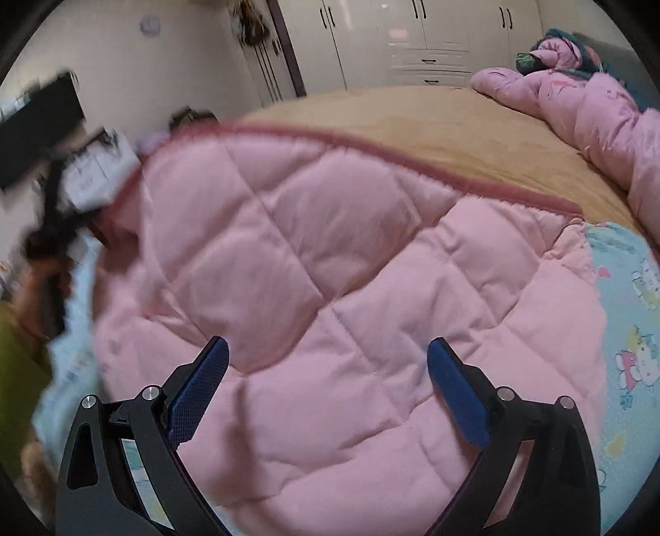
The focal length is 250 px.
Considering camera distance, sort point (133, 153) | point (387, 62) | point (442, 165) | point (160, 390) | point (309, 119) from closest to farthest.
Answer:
1. point (160, 390)
2. point (442, 165)
3. point (309, 119)
4. point (133, 153)
5. point (387, 62)

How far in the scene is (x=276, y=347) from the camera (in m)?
0.136

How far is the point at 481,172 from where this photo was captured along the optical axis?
0.369 meters

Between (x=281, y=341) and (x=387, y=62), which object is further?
(x=387, y=62)

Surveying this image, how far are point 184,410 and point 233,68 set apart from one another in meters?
3.542

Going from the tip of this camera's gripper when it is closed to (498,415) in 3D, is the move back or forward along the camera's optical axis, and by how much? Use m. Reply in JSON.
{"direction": "back", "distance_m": 0.076}

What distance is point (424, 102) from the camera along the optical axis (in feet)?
2.555

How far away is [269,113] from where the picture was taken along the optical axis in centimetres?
112.3

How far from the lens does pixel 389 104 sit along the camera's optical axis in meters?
0.801

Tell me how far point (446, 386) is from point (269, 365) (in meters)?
0.094

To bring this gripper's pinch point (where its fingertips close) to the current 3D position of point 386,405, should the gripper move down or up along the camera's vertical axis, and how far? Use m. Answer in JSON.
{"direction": "down", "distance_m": 0.028}

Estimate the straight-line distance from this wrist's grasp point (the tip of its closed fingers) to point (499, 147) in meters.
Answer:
0.600

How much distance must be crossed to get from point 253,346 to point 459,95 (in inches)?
51.69

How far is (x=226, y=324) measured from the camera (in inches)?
5.33

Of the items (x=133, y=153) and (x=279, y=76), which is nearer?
(x=133, y=153)

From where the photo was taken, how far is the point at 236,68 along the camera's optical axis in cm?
226.9

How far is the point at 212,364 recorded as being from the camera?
9.4 cm

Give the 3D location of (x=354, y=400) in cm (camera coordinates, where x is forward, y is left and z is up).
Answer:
(10.9, -1.3, -6.2)

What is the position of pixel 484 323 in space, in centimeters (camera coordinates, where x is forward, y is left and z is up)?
(12.1, -8.8, -3.0)

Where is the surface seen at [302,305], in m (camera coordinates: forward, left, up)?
(0.138, 0.014, -0.019)

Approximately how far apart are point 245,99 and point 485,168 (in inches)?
129.52

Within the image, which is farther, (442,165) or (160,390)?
(442,165)

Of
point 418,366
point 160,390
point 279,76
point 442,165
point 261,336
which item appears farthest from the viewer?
point 279,76

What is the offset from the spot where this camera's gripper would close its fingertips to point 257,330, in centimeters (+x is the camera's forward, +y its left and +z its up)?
(0.6, 4.1, 0.3)

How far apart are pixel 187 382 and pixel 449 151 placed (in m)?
0.558

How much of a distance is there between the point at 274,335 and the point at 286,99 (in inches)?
117.80

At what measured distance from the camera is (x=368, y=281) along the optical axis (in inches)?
5.67
